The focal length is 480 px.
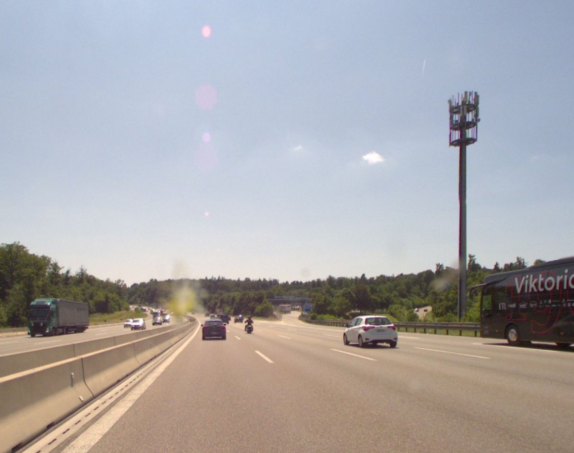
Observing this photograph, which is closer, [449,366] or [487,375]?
[487,375]

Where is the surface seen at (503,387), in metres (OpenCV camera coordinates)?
(4.42, 3.37, 10.47)

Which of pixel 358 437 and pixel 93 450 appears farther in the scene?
pixel 358 437

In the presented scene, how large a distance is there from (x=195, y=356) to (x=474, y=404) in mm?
12966

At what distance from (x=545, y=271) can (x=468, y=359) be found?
7000mm

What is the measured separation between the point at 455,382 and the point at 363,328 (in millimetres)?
11561

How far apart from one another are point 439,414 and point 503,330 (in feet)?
57.8

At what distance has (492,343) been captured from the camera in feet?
84.4

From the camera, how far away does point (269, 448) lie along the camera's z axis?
208 inches

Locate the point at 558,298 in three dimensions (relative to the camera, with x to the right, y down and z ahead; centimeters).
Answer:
(1030, 296, 2059)

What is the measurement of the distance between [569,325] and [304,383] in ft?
43.4

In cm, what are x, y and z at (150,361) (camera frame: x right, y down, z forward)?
(-505, 483, 1641)

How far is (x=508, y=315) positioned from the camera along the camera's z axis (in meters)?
23.2

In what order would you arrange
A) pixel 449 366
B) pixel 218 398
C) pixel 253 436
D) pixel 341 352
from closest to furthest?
1. pixel 253 436
2. pixel 218 398
3. pixel 449 366
4. pixel 341 352

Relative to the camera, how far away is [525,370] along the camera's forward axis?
13.8m

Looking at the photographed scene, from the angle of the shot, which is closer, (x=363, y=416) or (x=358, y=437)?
(x=358, y=437)

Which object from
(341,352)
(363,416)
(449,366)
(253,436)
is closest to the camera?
(253,436)

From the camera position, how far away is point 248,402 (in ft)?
28.0

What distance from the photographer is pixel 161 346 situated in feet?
68.9

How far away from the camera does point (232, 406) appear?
8.02 meters

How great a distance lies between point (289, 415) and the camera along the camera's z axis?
7264mm

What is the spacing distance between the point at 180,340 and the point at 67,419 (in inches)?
1049

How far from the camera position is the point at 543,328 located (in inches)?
829
